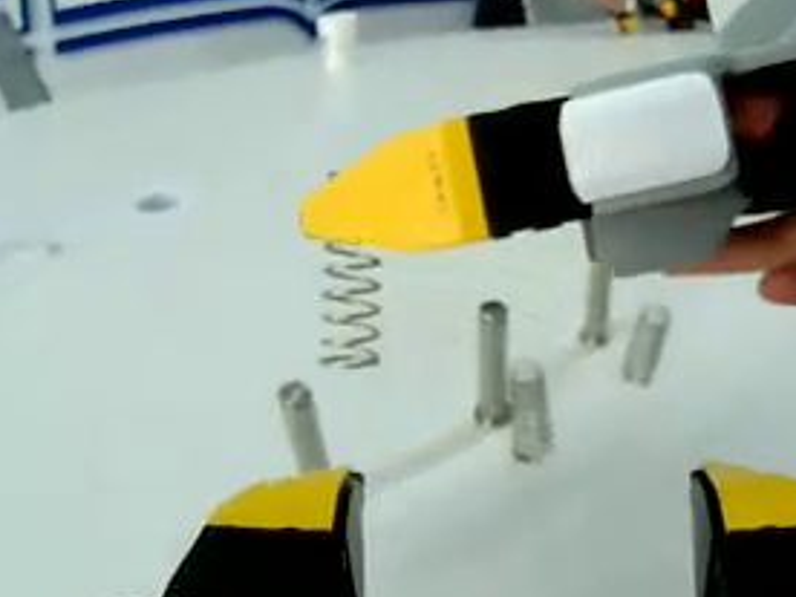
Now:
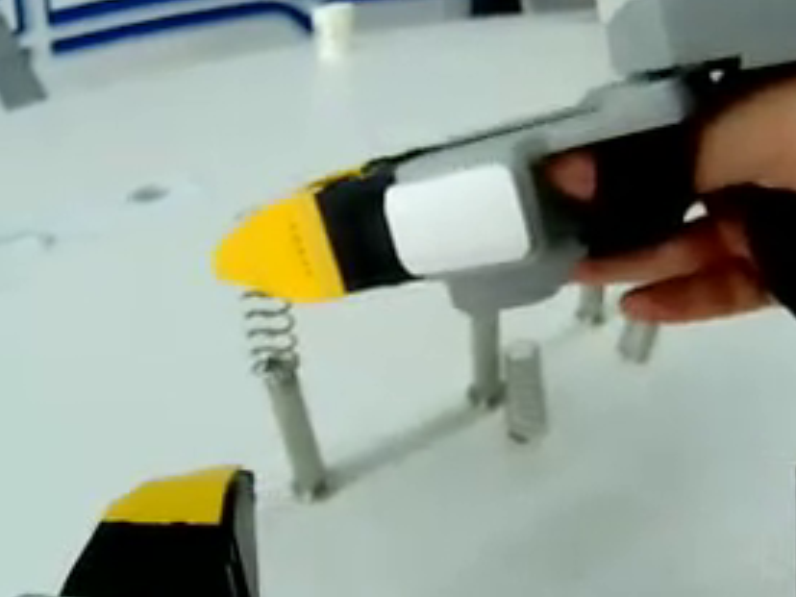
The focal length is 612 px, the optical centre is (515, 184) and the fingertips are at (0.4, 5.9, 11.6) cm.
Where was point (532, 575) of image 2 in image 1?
[527, 590]
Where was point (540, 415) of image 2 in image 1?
[544, 434]
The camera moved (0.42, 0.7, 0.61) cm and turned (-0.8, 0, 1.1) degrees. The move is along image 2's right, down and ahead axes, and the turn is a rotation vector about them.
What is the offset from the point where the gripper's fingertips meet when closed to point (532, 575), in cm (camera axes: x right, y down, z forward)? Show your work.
In image 1: (527, 590)
Lens distortion: too large to triangulate
Depth by eye ≈ 16.8 cm
Right of the camera ≈ 0.5 cm
Down from the camera ≈ 12.6 cm
From the fingertips = (right, down, depth) − fingertips = (0.5, 12.6, 16.8) − (0.4, 5.9, 11.6) = (0.1, 6.7, 5.2) cm
Between the fingers? no
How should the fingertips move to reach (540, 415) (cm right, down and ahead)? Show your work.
In image 1: (544, 434)
Lens distortion: small
Corrected for the turn = (544, 434) rotated by (0.8, 0, -1.1) degrees = (549, 423)
Shift in x = 549 − 540 = 9 px, too small to triangulate
Depth by eye ≈ 23.4 cm
Right of the camera ≈ 1.0 cm
Down from the camera ≈ 9.3 cm
From the fingertips = (right, down, depth) − fingertips = (1.0, 9.3, 23.4) − (0.4, 5.9, 11.6) = (0.6, 3.4, 11.8) cm
Between the fingers? no
